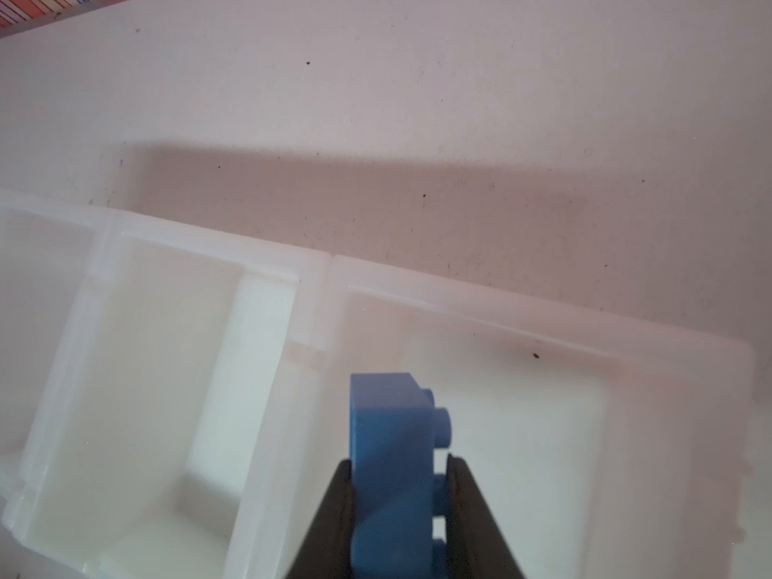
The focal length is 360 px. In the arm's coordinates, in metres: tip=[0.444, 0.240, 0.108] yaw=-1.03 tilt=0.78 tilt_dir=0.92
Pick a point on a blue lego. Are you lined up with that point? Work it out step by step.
Blue lego: pixel (398, 422)
Where the gripper would land if lowered straight down: (390, 479)
Gap right in the picture ≈ 0.009 m
Gap up in the picture ≈ 0.017 m
Picture right, in the arm's axes = (cos(yaw), sin(yaw)) = (cos(-1.03), sin(-1.03)) = (0.515, -0.857)
Picture up, in the arm's axes = (-sin(yaw), cos(yaw)) = (0.857, 0.515)
Move = gap right × picture right + gap up × picture up = 0.009 × (0.515, -0.857) + 0.017 × (0.857, 0.515) = (0.019, 0.001) m
Goal = tip + move = (0.444, 0.240) + (0.019, 0.001) = (0.463, 0.241) m
Length of the move = √(0.019² + 0.001²) = 0.019 m
Lined up (within 0.02 m)? 0.019 < 0.02, so yes
